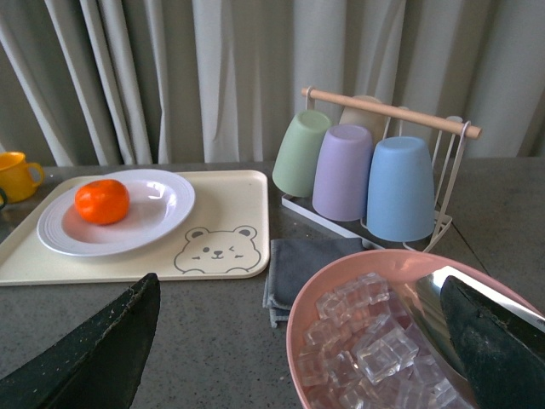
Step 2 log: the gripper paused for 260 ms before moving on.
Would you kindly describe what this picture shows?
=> A gripper reaches toward a pink bowl of clear ice-like cubes with a metal scoop, with pastel cups on a rack and a cream tray holding a plate with an orange fruit behind it.
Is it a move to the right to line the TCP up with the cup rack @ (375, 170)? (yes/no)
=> yes
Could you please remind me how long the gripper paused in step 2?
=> The gripper paused for 260 ms.
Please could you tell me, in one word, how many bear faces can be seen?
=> One
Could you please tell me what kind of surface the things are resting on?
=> They are resting on a dark grey, speckled countertop.
